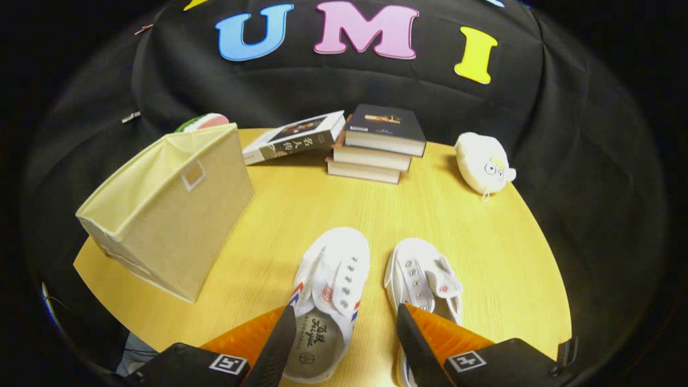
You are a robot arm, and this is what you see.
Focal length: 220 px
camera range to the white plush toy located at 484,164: 45.4 centimeters.
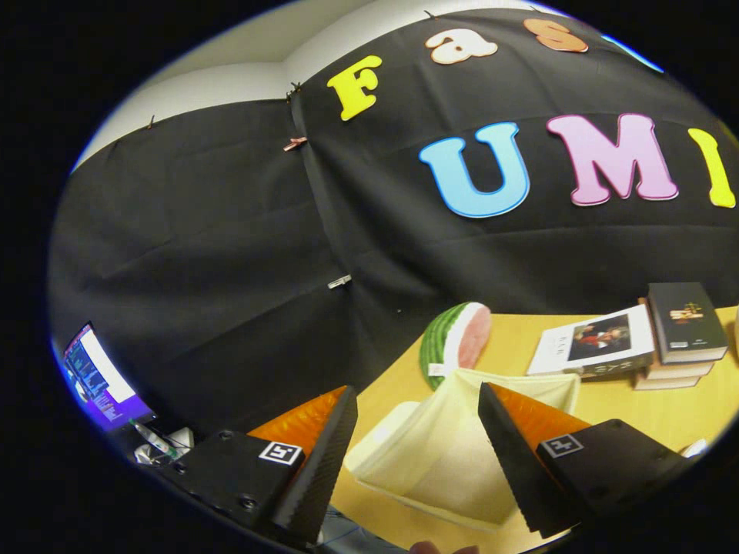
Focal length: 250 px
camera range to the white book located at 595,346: 31.6 centimeters.
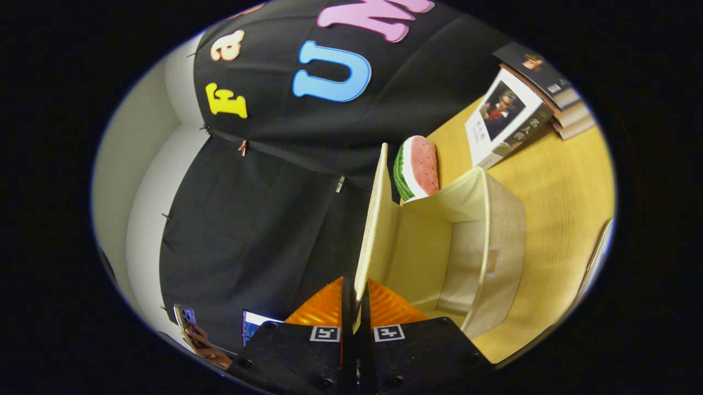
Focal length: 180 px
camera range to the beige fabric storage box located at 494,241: 14.9 centimeters.
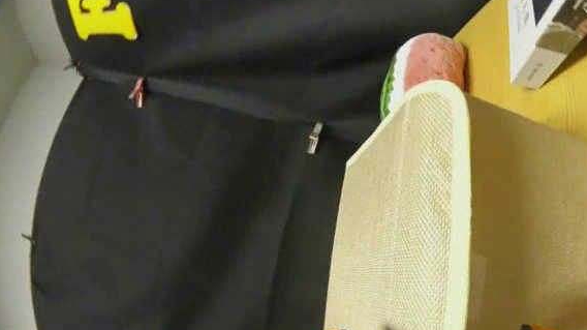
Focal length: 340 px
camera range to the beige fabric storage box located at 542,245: 14.6 centimeters.
